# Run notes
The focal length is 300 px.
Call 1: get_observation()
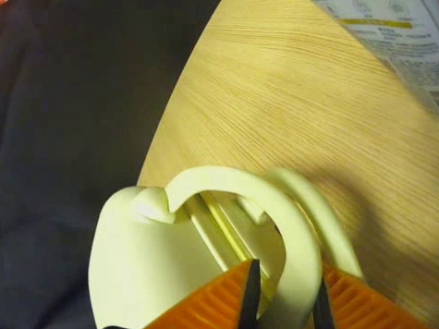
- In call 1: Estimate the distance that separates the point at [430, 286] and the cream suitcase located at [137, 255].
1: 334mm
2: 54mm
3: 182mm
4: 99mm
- 3
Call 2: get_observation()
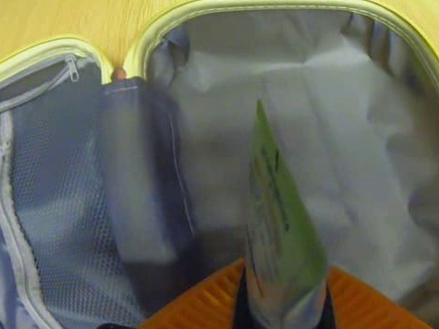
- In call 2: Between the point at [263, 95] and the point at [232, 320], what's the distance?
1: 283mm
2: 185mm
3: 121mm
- 2
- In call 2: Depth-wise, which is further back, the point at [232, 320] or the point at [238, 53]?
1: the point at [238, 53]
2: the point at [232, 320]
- 1
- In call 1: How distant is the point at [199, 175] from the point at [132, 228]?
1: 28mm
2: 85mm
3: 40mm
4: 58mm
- 4
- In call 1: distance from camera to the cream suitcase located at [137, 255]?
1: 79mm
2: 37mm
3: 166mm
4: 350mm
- 3
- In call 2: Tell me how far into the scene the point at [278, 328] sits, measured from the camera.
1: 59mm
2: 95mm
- 2
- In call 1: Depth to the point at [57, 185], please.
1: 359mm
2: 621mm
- 2
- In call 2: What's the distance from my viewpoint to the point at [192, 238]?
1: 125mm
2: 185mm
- 2
